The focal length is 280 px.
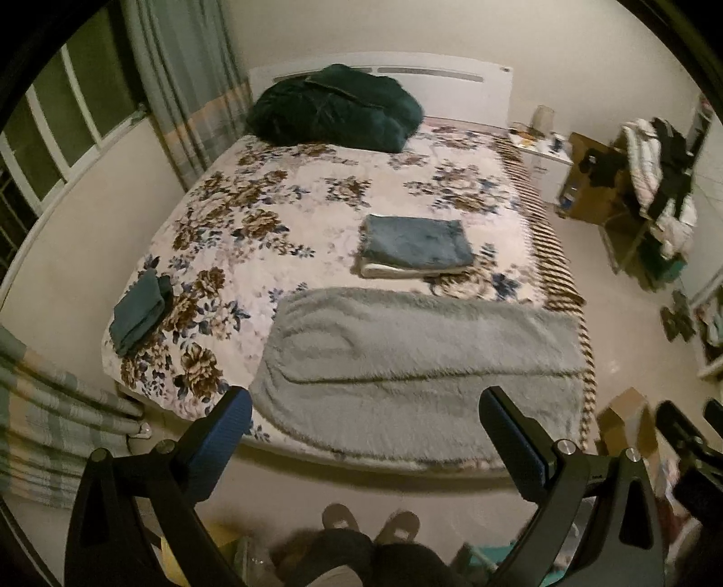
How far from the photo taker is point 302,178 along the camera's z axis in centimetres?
107.3

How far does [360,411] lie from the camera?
625 mm

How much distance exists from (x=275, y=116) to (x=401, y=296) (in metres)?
1.180

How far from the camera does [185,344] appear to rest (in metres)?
0.716

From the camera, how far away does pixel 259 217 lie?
37.45 inches

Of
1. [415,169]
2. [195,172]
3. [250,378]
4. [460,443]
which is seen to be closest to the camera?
[460,443]

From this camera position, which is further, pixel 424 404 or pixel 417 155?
pixel 417 155

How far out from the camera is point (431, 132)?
1.330 meters

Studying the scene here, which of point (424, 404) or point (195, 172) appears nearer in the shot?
point (424, 404)

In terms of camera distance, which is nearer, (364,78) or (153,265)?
(153,265)

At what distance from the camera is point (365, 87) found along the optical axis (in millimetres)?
1131

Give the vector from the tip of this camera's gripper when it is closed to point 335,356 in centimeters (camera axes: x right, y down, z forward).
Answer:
(-7.4, 9.0, 54.8)

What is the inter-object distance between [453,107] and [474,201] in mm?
1013

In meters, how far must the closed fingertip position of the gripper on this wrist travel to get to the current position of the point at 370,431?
0.534

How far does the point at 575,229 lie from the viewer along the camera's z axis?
5.169 ft

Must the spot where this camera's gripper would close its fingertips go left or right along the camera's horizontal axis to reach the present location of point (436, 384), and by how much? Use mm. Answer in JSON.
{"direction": "right", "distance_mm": 171}

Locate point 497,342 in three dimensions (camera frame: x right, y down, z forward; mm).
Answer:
(347, 92, 661)

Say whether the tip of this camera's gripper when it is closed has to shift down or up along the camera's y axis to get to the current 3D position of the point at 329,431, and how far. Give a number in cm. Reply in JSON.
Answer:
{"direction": "down", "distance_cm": 25.9}

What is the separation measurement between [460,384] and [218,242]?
0.929 metres

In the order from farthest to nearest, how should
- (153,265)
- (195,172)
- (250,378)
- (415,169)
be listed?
1. (195,172)
2. (415,169)
3. (153,265)
4. (250,378)

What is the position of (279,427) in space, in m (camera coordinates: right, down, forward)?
(-0.213, 0.301, 0.618)

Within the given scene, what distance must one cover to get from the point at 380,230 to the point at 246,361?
52.9 centimetres

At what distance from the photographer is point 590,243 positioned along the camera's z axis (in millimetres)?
1505

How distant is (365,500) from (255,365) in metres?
0.673

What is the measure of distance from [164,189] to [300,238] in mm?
1082

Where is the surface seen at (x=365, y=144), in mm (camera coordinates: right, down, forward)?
(0, -793, 1181)

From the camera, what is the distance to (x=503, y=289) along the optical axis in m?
0.740
